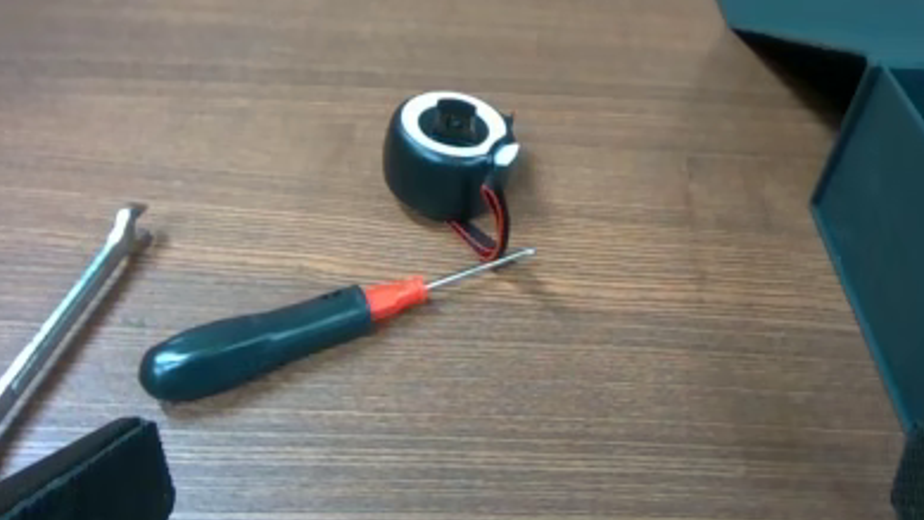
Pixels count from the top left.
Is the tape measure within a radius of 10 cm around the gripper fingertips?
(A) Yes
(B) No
B
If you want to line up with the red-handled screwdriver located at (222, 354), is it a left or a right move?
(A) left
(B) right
A
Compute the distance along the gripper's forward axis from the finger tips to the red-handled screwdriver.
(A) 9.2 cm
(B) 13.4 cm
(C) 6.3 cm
B
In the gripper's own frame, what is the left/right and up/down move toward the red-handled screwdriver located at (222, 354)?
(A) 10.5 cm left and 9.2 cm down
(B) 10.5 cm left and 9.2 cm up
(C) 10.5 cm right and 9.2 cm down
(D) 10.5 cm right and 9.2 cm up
A
